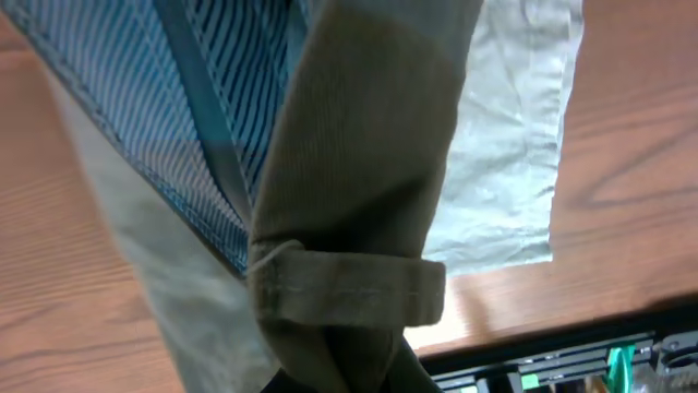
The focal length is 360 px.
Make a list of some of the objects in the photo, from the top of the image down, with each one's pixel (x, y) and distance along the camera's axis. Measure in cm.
1. white cloth: [494, 206], 27.4 cm
2. black tool case: [663, 337], 33.1 cm

